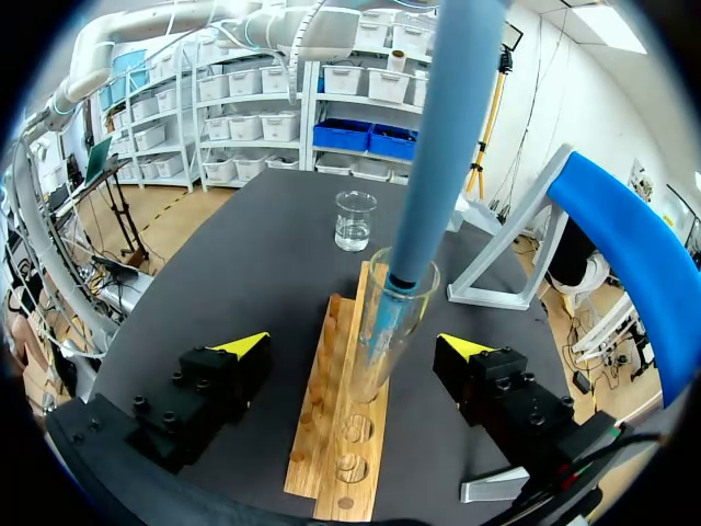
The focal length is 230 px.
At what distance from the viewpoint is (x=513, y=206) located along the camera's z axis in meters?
2.202

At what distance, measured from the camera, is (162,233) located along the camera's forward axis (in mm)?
1468

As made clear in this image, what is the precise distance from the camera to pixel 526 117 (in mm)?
1522

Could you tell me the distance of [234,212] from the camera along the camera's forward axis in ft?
1.459

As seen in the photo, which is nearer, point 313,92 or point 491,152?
point 313,92

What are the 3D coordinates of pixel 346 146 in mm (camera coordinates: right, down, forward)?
(-61, -812, 1578)

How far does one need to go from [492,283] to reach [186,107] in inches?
109.90

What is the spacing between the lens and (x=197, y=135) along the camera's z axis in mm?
1645

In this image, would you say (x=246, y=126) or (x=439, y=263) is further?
(x=246, y=126)

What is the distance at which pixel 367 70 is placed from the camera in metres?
1.386

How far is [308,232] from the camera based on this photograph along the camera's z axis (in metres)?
0.413

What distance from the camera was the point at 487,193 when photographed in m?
2.163

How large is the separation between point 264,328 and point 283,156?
6.893ft

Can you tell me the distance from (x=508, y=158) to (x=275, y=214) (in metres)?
2.441

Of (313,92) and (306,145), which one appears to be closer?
(313,92)

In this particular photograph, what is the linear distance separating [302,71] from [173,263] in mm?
1872

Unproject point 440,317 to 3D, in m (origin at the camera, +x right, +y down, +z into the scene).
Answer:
(0.120, 0.086, 0.300)

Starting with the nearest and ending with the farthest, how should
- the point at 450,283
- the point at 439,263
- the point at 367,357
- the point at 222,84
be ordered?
the point at 367,357
the point at 450,283
the point at 439,263
the point at 222,84

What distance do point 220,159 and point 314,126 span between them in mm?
1193

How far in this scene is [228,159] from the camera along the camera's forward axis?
6.404ft

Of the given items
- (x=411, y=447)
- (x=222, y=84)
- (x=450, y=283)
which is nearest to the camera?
(x=411, y=447)

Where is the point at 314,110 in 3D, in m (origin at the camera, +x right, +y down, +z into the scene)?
(-0.300, -1.093, 1.468)
